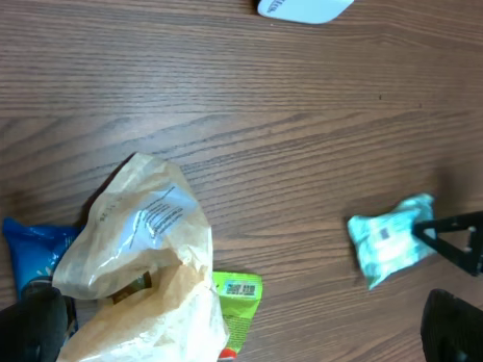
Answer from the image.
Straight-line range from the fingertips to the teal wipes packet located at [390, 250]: 13.6 inches.
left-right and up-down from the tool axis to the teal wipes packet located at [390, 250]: Right: 6.9 inches and down: 6.4 inches.
